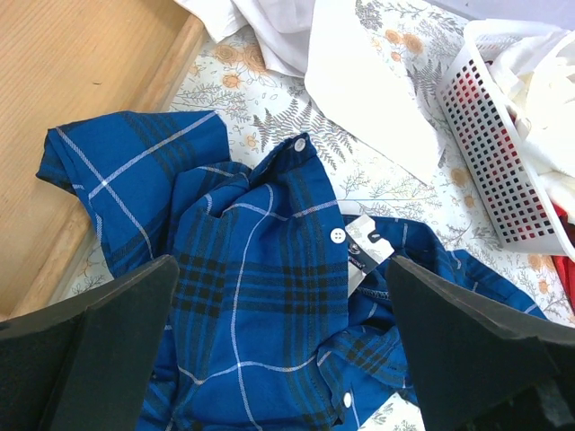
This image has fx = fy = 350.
Can you tell how far point 225,204 is from the camera? Measure in centimetres. Roughly is fine. Write numbers in words.
twenty-seven centimetres

Depth order question: does point 365,82 come after point 34,349 going away from the camera? Yes or no?
yes

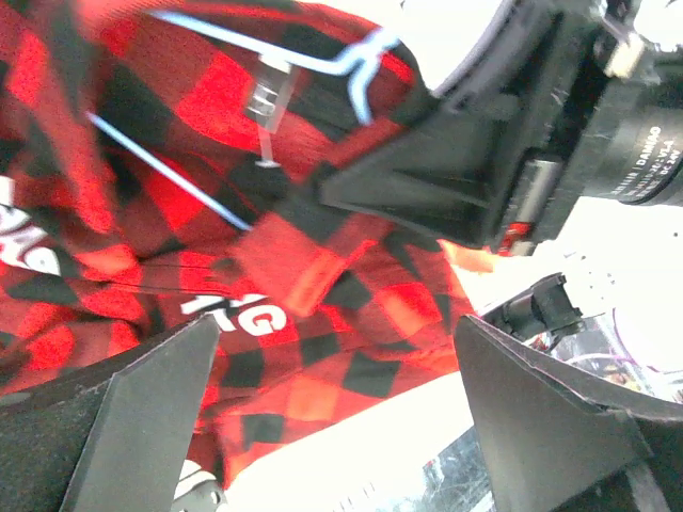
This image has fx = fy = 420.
Can you tell how far point 231,362 is from the camera? Measure in centimetres. Roughly is fine. Write numbers in words.
thirty-one centimetres

Depth order question: does point 114,374 come after point 509,262 going away from the camera? Yes or no?
no

